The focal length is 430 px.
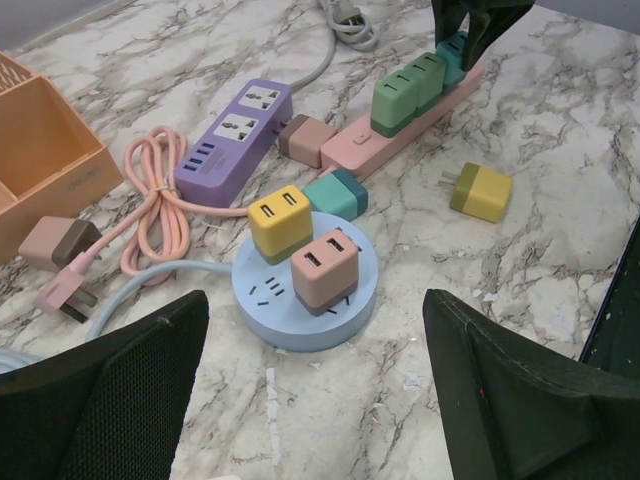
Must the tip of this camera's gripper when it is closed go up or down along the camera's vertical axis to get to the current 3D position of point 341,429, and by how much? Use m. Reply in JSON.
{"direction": "down", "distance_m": 0.103}

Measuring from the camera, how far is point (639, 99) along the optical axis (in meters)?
0.478

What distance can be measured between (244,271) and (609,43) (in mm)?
567

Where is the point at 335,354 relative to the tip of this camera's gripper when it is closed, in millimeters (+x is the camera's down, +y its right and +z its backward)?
(62, 13, -161)

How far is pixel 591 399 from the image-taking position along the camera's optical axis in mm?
54

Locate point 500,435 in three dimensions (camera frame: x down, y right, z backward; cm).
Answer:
(3.8, 3.5, -8.3)

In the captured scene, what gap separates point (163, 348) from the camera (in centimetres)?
11.1

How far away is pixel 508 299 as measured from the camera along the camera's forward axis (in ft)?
1.086

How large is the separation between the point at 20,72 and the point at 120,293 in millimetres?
232

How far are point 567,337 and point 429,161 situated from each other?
0.667 feet

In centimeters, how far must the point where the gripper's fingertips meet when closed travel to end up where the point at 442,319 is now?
4.5

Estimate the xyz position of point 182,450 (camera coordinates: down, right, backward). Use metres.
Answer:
(0.133, -0.087, -0.275)

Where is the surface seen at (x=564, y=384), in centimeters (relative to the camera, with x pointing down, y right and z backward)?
(2.3, 3.9, -6.8)

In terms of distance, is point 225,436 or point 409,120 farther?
point 409,120

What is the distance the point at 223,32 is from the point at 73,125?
0.878ft

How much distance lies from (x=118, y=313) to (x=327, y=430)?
0.596ft

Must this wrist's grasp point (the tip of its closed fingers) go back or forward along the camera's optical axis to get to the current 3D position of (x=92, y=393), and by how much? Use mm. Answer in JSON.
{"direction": "back", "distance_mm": 70}

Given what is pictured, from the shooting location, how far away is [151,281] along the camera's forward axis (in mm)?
347

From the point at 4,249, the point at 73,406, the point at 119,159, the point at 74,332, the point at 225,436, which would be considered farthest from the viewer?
the point at 119,159

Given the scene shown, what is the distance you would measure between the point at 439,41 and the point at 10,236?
0.409 m

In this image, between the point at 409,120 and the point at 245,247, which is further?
the point at 409,120

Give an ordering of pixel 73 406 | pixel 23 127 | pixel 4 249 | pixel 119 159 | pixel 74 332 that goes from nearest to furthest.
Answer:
pixel 73 406
pixel 74 332
pixel 4 249
pixel 23 127
pixel 119 159

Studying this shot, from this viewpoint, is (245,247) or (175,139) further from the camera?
(175,139)

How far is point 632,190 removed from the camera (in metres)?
0.395

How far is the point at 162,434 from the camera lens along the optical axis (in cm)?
11.0

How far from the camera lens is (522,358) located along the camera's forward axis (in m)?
0.084

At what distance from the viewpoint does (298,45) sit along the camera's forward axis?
1.839ft
